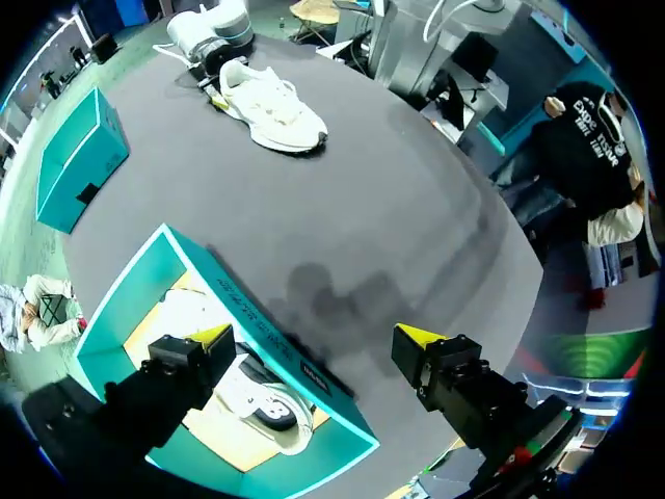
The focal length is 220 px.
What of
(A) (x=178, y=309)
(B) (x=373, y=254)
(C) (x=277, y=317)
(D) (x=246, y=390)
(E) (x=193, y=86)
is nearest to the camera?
(D) (x=246, y=390)

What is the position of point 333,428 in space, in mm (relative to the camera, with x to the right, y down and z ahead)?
(15, 294, 270)

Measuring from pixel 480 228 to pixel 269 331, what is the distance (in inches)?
19.39

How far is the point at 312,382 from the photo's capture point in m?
0.228

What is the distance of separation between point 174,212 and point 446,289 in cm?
54.6

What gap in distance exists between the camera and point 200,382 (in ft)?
0.203

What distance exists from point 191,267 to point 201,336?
148mm

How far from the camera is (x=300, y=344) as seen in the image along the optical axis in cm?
32.8

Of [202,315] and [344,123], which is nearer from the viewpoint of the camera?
[202,315]

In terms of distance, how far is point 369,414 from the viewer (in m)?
0.312

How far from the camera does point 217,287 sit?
226 millimetres

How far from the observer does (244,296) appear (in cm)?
30.8

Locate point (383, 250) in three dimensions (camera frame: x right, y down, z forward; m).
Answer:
(0.105, 0.002, 0.379)

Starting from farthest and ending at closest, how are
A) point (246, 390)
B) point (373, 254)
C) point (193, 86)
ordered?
point (193, 86), point (373, 254), point (246, 390)

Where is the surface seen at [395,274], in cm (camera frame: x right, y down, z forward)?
(12.5, 4.6, 37.2)

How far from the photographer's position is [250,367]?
0.239m

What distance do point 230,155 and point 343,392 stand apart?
479 mm

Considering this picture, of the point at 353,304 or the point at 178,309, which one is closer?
the point at 178,309

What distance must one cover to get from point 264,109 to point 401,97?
0.768m

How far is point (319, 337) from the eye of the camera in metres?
0.335

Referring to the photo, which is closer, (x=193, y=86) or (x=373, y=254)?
(x=373, y=254)

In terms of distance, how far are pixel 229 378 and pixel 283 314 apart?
0.140 metres

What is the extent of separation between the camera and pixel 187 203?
0.351m
